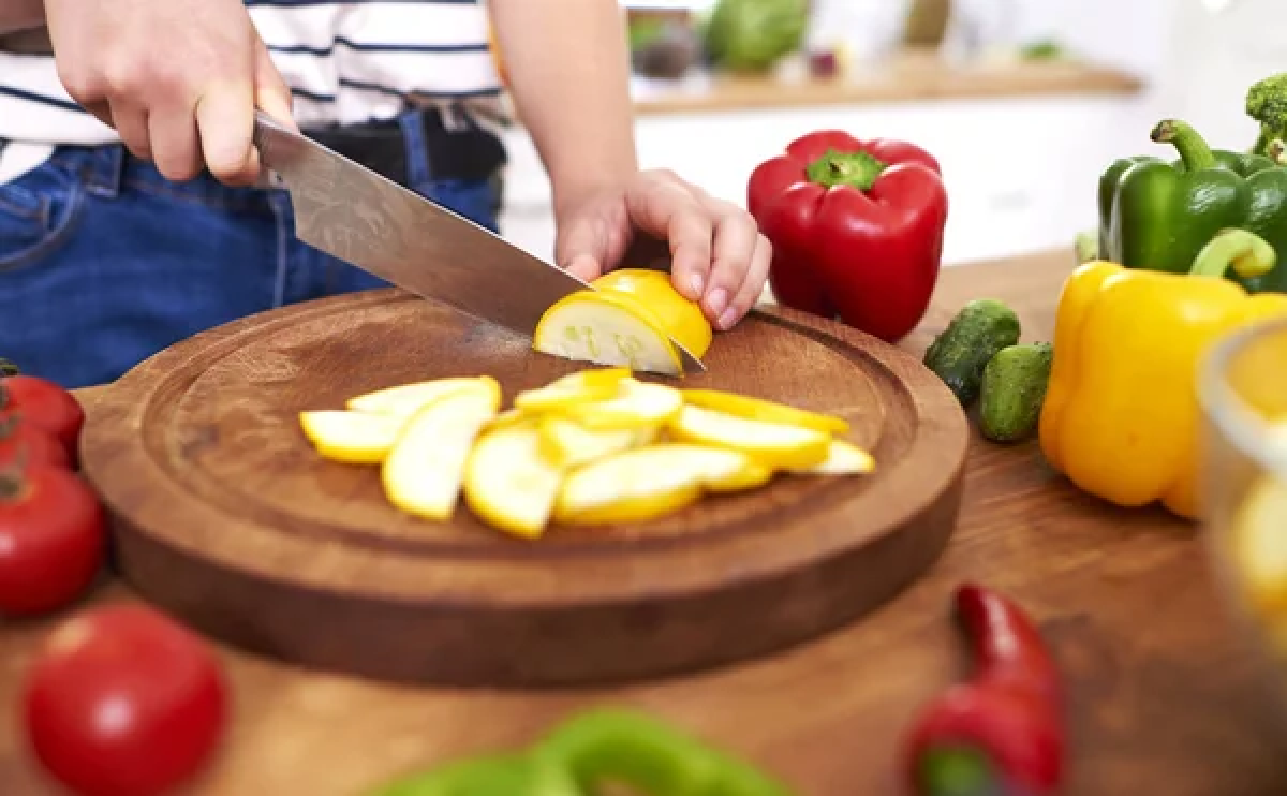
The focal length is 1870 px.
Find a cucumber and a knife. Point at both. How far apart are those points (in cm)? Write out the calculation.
Cucumber: at (972, 346), depth ~ 74.2 cm
Knife: at (415, 237), depth ~ 71.3 cm
Offset across the image ~ 22.1 cm
Depth offset = 74.2 - 71.3 = 2.9 cm
Straight-line distance = sqrt(offset across the image**2 + depth offset**2) = sqrt(22.1**2 + 2.9**2) = 22.3 cm
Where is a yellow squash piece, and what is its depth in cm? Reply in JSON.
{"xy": [646, 483], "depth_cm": 59.2}
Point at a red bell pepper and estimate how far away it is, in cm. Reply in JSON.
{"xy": [852, 228], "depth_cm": 80.3}
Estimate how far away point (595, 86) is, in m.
0.889
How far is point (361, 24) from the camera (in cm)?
86.1
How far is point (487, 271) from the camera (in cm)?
72.5
